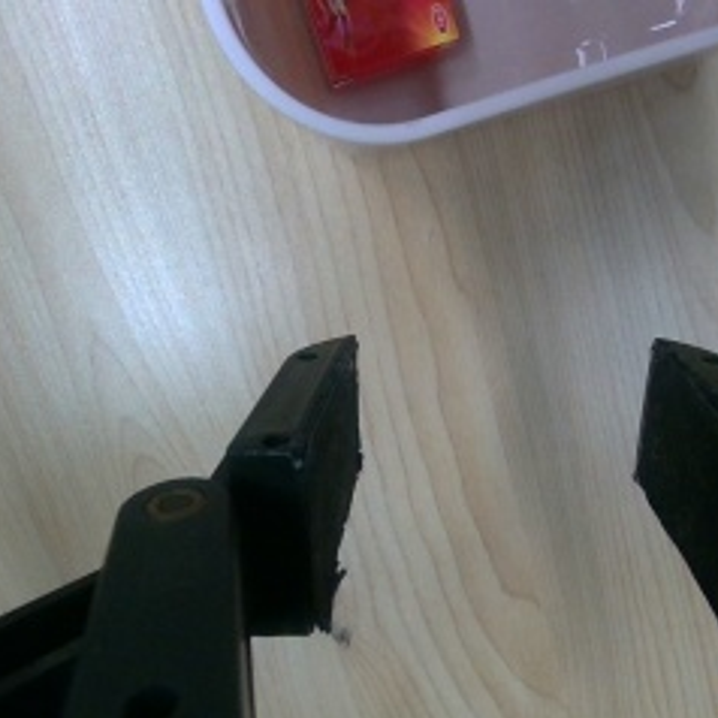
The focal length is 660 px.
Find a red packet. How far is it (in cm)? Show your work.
Position in the image: (372, 34)
Edge pixels: (318, 43), (451, 43)
Size in the image = 451 − 318 = 133 px
Real size ≈ 3.9 cm
Depth = focal length × real size ÷ size in the image = 660 × 3.9 ÷ 133 = 19.4 cm
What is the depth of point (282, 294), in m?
0.231
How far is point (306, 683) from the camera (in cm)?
27.3
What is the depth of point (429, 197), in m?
0.228
